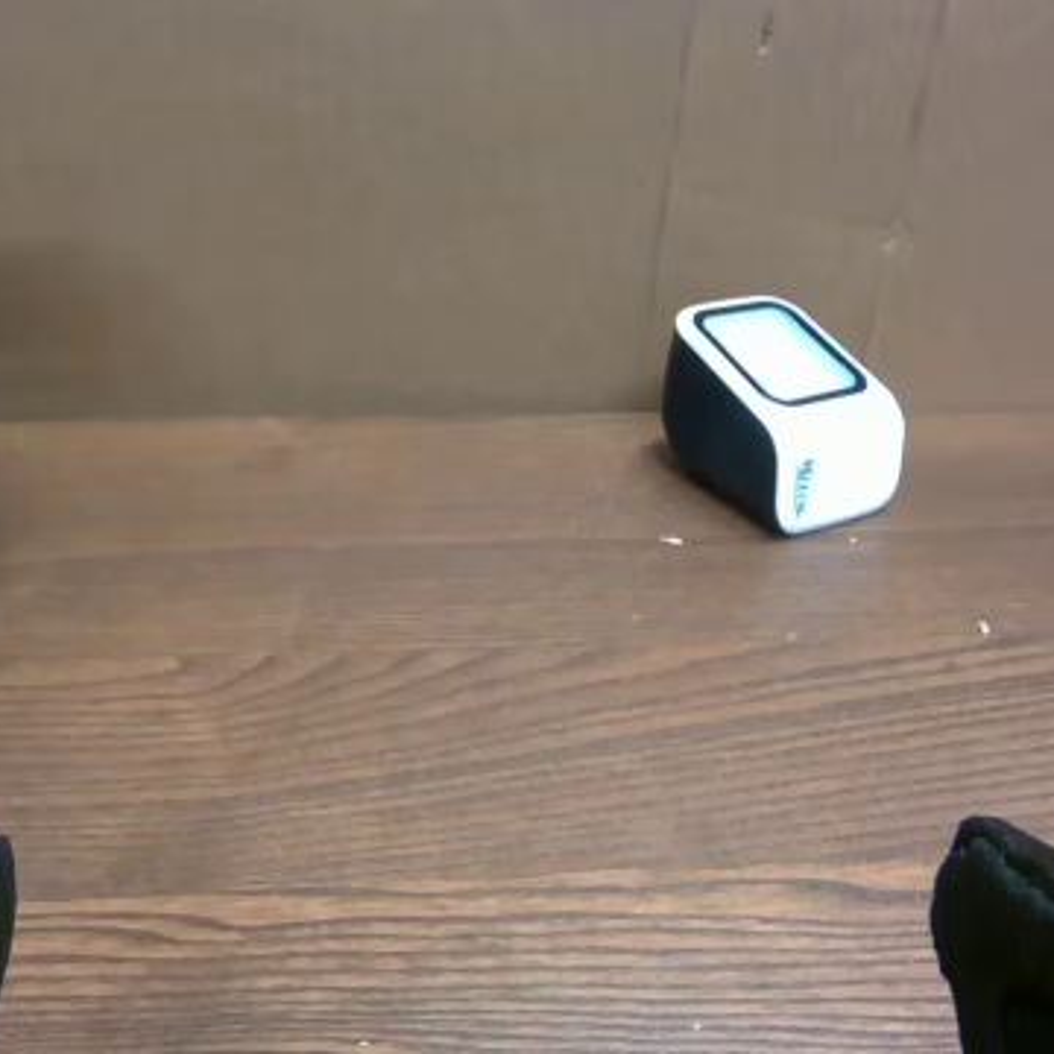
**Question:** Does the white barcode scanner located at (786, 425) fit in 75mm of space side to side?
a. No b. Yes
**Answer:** a

